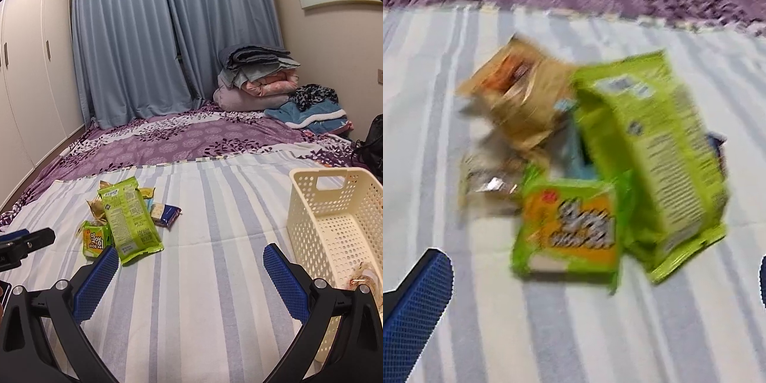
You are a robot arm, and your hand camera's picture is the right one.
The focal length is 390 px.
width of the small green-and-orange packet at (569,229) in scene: 6 cm
